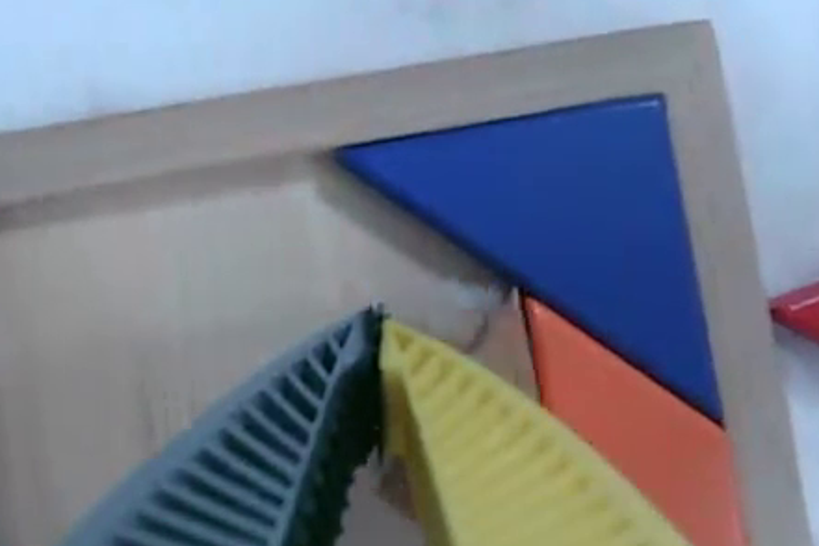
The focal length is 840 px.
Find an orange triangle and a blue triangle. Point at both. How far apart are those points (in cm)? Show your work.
Orange triangle: at (662, 442), depth: about 11.9 cm
Blue triangle: at (563, 199), depth: about 12.1 cm
Gap across the image: about 3.7 cm
Depth gap = 12.1 - 11.9 = 0.2 cm
Straight-line distance = sqrt(gap across the image^2 + depth gap^2) = sqrt(3.7^2 + 0.2^2) = 3.7 cm
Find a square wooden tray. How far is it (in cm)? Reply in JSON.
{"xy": [97, 273], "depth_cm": 12.4}
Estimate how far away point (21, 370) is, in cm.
12.2
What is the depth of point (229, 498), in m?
0.088
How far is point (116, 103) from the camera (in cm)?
12.8
